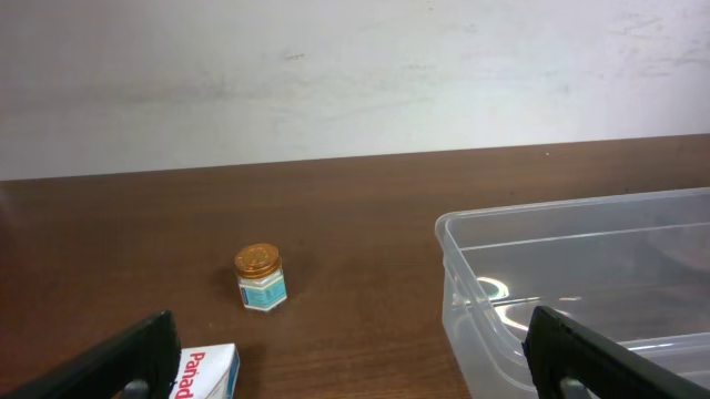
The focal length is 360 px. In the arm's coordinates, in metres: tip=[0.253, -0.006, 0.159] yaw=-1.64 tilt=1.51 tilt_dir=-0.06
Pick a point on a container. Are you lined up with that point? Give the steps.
Container: at (257, 261)
Where the gripper would land if it went straight down: below the picture
Error right in the picture ≈ -0.088 m
Error up in the picture ≈ 0.176 m
Picture right, in the arm's axes = (cos(yaw), sin(yaw)) = (cos(-1.64), sin(-1.64)) = (-0.069, -0.998)
Picture up, in the arm's axes = (-sin(yaw), cos(yaw)) = (0.998, -0.069)
Move = error right · picture right + error up · picture up = -0.088 · (-0.069, -0.998) + 0.176 · (0.998, -0.069) = (0.182, 0.076) m
Goal = tip + move = (0.253, -0.006) + (0.182, 0.076) = (0.435, 0.070) m
Length of the move = √(0.182² + 0.076²) = 0.197 m
Lined up (within 0.02 m)? 0.197 ≥ 0.02, so no
